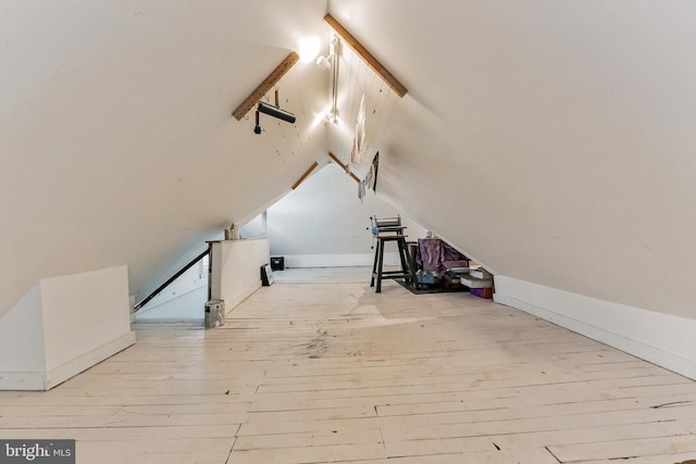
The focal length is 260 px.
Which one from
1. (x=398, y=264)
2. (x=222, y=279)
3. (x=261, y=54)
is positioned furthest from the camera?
(x=398, y=264)

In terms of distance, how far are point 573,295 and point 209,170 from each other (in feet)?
11.0

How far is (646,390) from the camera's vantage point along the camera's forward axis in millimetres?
1470

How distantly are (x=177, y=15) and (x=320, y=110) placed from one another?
7.95 ft

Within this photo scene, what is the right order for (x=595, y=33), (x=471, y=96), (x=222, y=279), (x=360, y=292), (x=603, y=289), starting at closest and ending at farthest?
(x=595, y=33) < (x=471, y=96) < (x=603, y=289) < (x=222, y=279) < (x=360, y=292)

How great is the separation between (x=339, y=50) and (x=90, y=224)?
2.22 m

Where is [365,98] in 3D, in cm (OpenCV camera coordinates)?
(18, -130, 258)

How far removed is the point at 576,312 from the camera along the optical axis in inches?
92.6

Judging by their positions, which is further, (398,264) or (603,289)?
(398,264)

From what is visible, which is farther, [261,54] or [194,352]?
[194,352]

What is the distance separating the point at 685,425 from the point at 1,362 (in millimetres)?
3629

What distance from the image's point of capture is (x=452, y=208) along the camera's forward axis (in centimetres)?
278

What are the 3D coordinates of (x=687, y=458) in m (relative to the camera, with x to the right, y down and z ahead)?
(1.32, 0.88, 1.02)

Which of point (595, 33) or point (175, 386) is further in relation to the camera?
point (175, 386)

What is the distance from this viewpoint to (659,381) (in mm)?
1549

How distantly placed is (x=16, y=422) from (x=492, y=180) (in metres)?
2.98

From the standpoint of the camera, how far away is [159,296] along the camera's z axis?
3807 mm

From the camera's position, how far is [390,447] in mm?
1109

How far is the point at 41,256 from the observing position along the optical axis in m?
1.46

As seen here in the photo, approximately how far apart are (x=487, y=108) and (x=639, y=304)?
71.6 inches

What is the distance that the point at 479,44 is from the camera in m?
1.11

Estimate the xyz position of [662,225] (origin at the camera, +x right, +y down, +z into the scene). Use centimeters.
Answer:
(144, -3, 121)

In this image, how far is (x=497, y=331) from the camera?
7.84 ft
